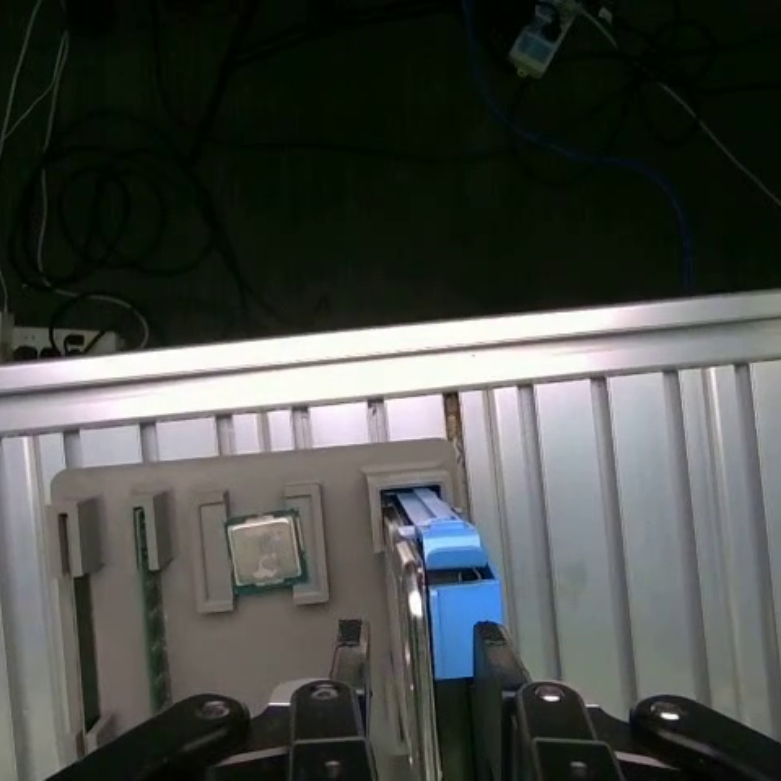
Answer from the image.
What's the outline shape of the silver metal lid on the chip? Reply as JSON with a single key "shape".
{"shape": "square"}
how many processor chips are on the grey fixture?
There is one processor chip on the grey fixture.
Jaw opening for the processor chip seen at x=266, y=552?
3.6 cm
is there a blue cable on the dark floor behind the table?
Yes, there is.
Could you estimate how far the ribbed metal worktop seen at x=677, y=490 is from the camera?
34.3 cm
